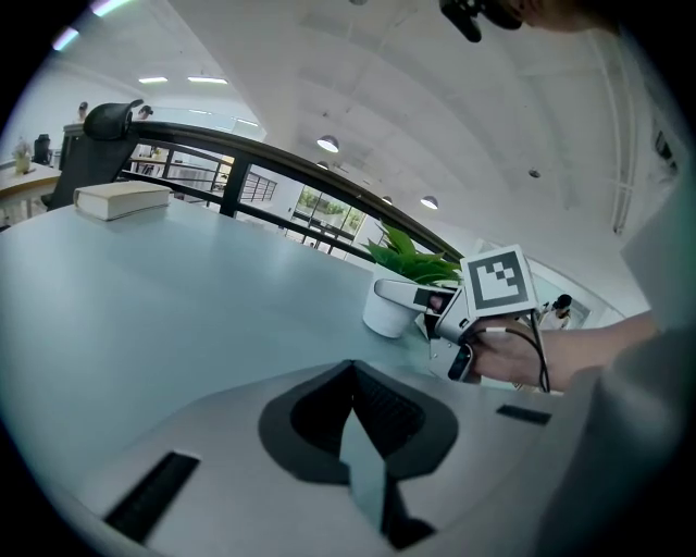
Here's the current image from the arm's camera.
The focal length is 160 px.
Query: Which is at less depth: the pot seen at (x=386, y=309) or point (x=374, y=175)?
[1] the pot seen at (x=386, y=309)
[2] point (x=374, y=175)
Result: [1] the pot seen at (x=386, y=309)
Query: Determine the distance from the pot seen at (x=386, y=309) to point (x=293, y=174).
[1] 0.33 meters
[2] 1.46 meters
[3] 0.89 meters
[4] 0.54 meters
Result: [4] 0.54 meters
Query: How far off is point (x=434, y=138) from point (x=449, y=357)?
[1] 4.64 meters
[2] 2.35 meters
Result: [1] 4.64 meters
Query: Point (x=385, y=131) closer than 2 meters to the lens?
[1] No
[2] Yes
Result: [1] No
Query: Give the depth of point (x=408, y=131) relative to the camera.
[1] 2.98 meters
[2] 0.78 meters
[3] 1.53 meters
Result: [1] 2.98 meters
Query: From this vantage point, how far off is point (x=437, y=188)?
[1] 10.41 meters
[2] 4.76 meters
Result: [2] 4.76 meters
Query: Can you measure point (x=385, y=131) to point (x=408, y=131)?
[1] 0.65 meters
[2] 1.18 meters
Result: [1] 0.65 meters
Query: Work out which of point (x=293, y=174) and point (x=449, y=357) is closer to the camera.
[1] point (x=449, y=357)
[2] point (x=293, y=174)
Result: [1] point (x=449, y=357)
